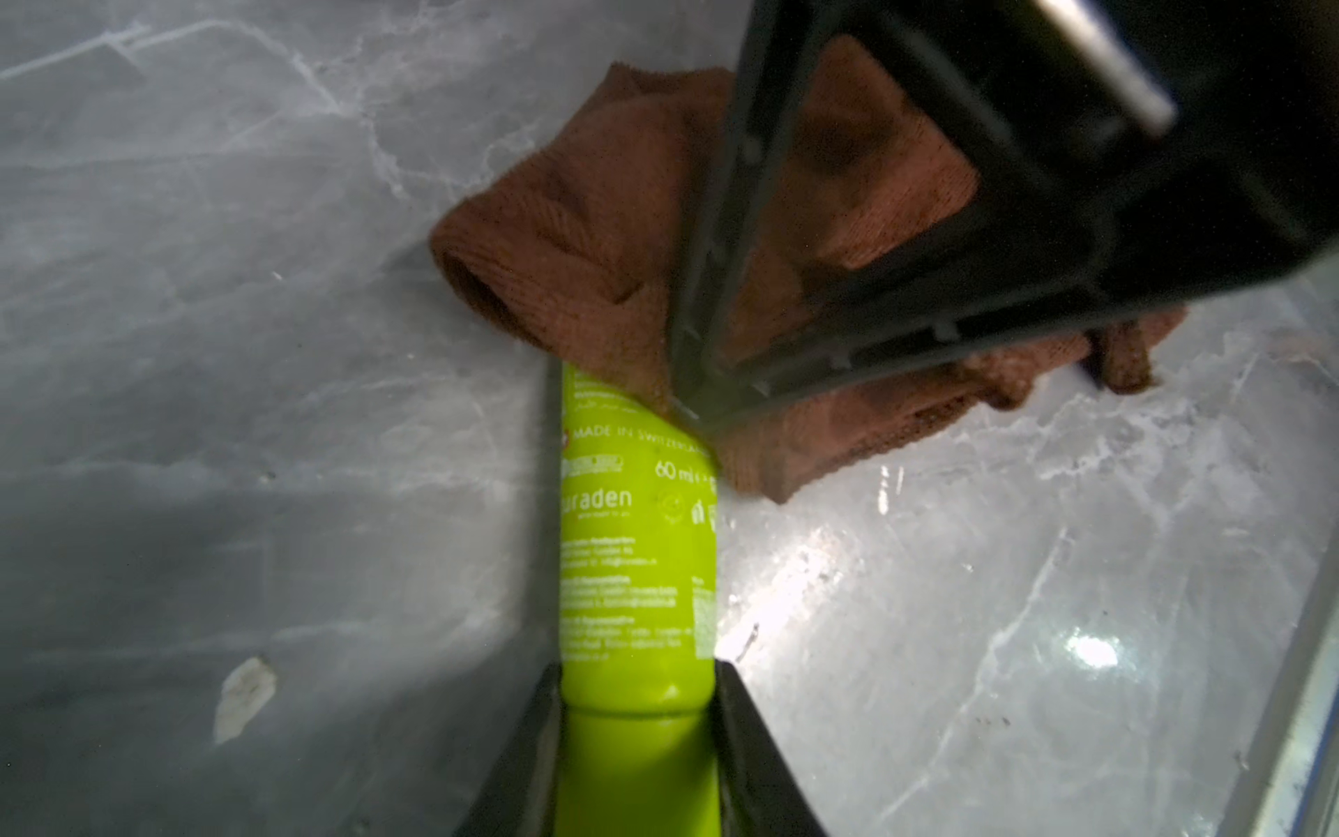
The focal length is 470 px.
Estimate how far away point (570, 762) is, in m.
0.08
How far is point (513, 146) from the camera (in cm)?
12.2
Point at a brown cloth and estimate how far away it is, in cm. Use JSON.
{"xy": [555, 251], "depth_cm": 9.3}
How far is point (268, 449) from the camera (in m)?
0.10
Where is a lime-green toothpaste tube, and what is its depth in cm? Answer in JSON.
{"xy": [639, 472], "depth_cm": 9.1}
